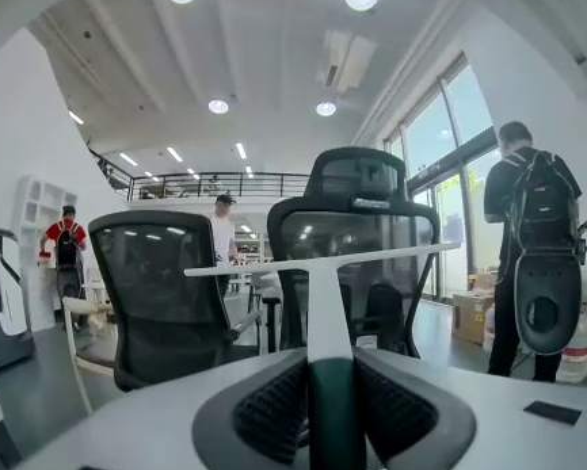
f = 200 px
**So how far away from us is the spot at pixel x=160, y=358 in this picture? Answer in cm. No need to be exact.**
Around 57 cm

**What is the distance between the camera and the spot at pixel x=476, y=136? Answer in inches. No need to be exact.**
Around 87 in

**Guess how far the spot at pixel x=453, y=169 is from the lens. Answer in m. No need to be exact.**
Around 2.80 m

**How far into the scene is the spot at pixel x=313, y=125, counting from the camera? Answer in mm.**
Around 6104 mm

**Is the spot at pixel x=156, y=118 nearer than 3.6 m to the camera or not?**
No

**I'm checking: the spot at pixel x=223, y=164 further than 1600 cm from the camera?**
No

